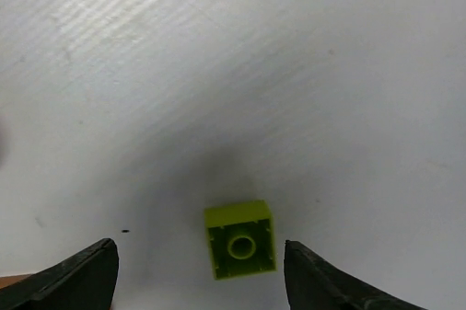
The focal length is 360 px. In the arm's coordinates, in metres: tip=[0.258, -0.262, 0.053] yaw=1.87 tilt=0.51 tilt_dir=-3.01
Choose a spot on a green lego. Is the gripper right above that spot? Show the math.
Green lego: at (240, 235)
Where the gripper would land: (195, 208)
Gap right in the picture ≈ 0.021 m
Gap up in the picture ≈ -0.006 m
Picture right, in the arm's axes = (cos(yaw), sin(yaw)) = (cos(1.87), sin(1.87)) = (-0.295, 0.956)
Picture up, in the arm's axes = (-sin(yaw), cos(yaw)) = (-0.956, -0.295)
Move = gap right · picture right + gap up · picture up = 0.021 · (-0.295, 0.956) + (-0.006) · (-0.956, -0.295) = (0.000, 0.022) m
Target = tip + move = (0.258, -0.262) + (0.000, 0.022) = (0.258, -0.240) m
Distance to move = √(0.000² + 0.022²) = 0.022 m
Lined up (within 0.02 m)? 0.022 ≥ 0.02, so no
